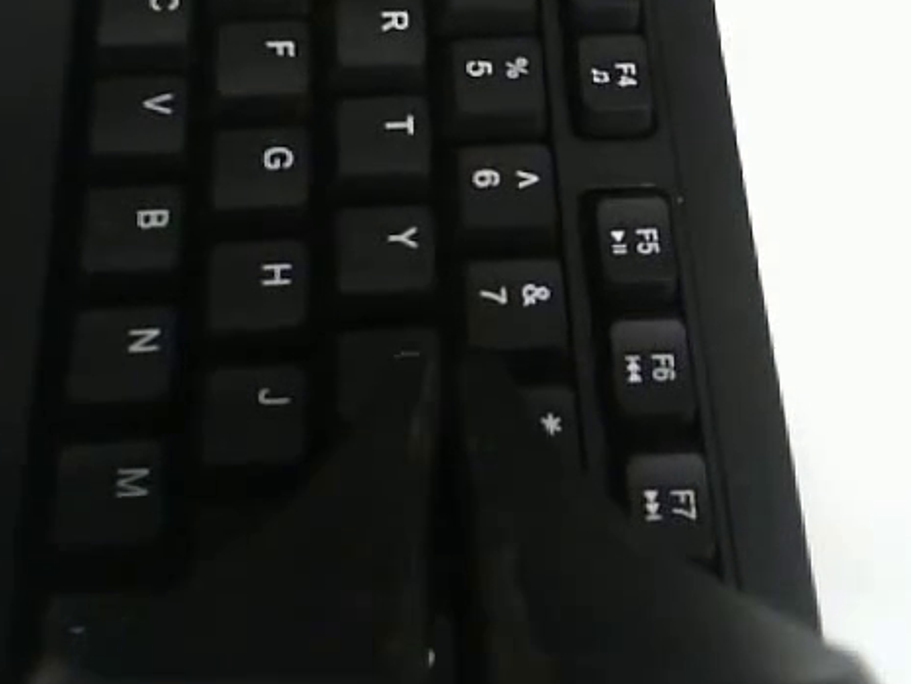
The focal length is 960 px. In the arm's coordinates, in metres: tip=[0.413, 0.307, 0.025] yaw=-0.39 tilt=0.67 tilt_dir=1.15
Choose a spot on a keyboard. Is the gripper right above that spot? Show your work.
Keyboard: at (275, 87)
Where the gripper would land: (439, 480)
Offset right in the picture ≈ -0.027 m
Offset up in the picture ≈ 0.060 m
Picture right, in the arm's axes = (cos(yaw), sin(yaw)) = (cos(-0.39), sin(-0.39)) = (0.925, -0.380)
Picture up, in the arm's axes = (-sin(yaw), cos(yaw)) = (0.380, 0.925)
Move = offset right × picture right + offset up × picture up = -0.027 × (0.925, -0.380) + 0.060 × (0.380, 0.925) = (-0.002, 0.066) m
Target = tip + move = (0.413, 0.307) + (-0.002, 0.066) = (0.411, 0.373) m
Distance to move = √((-0.002)² + 0.066²) = 0.066 m
Lined up (within 0.02 m)? 0.066 ≥ 0.02, so no
